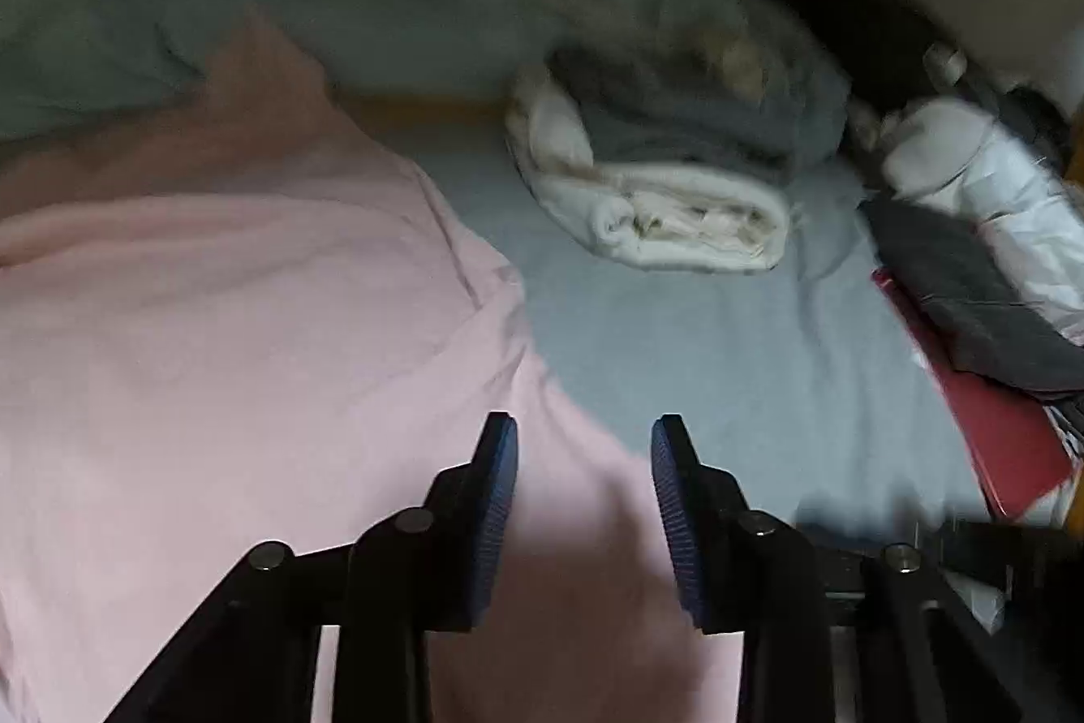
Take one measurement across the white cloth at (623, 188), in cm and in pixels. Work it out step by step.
True size ≈ 22.0 cm
Edges: (506, 127), (772, 266)
Apparent size = sqrt((772 - 506)^2 + (266 - 127)^2) = 300 px
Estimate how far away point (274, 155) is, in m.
0.295
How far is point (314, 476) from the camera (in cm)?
16.5
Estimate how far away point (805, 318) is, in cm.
31.8
